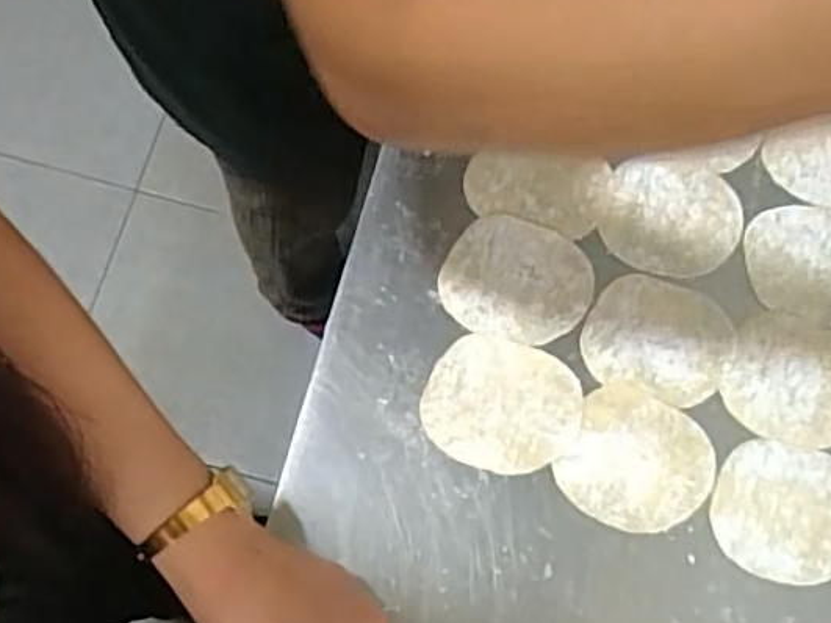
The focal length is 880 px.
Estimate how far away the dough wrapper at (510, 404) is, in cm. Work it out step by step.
Opposite edges: (419, 404), (583, 404)
True span ≈ 9.2 cm
Span in the image = 583 − 419 = 164 px
Distance = focal length × true span ÷ span in the image = 880 × 9.2 ÷ 164 = 49.4 cm
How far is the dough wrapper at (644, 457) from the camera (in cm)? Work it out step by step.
Opposite edges: (581, 416), (711, 491)
True span ≈ 8.4 cm
Span in the image = √((711 − 581)² + (491 − 416)²) = 150 px
Distance = focal length × true span ÷ span in the image = 880 × 8.4 ÷ 150 = 49.3 cm
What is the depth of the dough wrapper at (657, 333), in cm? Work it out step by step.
Opposite edges: (586, 318), (726, 363)
True span ≈ 8.6 cm
Span in the image = √((726 − 586)² + (363 − 318)²) = 147 px
Distance = focal length × true span ÷ span in the image = 880 × 8.6 ÷ 147 = 51.5 cm
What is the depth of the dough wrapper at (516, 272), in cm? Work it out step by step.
Opposite edges: (436, 281), (594, 280)
True span ≈ 9.3 cm
Span in the image = √((594 − 436)² + (281 − 280)²) = 158 px
Distance = focal length × true span ÷ span in the image = 880 × 9.3 ÷ 158 = 51.8 cm
